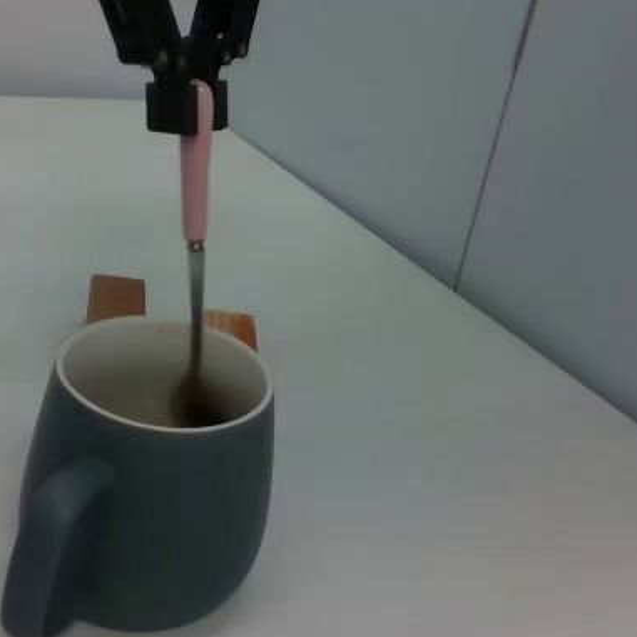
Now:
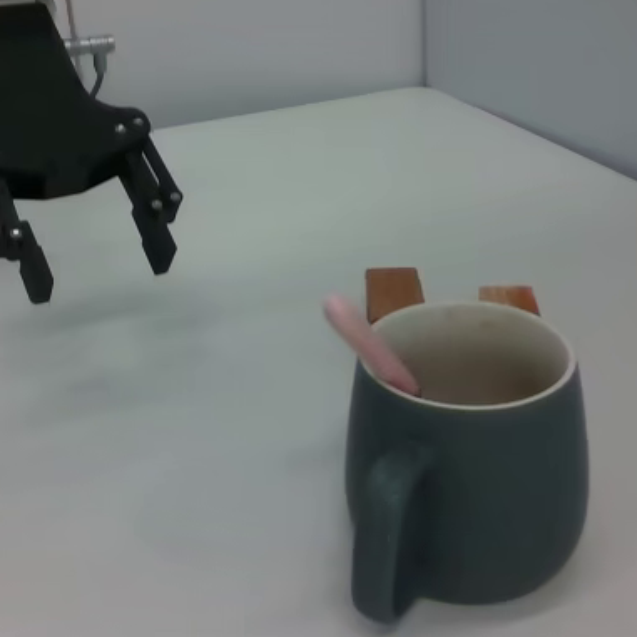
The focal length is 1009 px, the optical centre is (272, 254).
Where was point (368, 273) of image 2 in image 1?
[94, 279]
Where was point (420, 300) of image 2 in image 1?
[140, 312]
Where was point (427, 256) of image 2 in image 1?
[161, 271]
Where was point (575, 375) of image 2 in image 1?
[270, 407]
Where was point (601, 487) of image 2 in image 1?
[281, 521]
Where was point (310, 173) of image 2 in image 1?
[57, 167]
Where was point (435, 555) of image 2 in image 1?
[99, 578]
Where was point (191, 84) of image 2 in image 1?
out of view
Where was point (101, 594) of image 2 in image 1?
out of view
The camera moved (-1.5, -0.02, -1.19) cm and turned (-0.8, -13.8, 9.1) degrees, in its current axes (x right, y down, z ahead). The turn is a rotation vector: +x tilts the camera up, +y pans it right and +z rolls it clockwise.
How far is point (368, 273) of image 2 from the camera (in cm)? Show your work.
Match in image 1: (94, 279)
Lens distortion: small
Corrected for the turn = (94, 279) rotated by (0.8, 13.8, -9.1) degrees = (343, 273)
Parallax in x = 343 − 368 = -25 px
Pixels from centre = 343 − 272 = 71 px
Depth = (focal length × move right − pixels from centre × move ahead) ÷ parallax = (1009 × (-1.5) − 71 × (-1.19)) ÷ (-25) = (-1513.5 − (-84.49)) ÷ (-25) = -1429.01 ÷ (-25) = 57.2 cm
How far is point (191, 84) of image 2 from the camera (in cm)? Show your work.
Match in image 1: out of view, so can't triangulate
Depth ≈ 97.7 cm
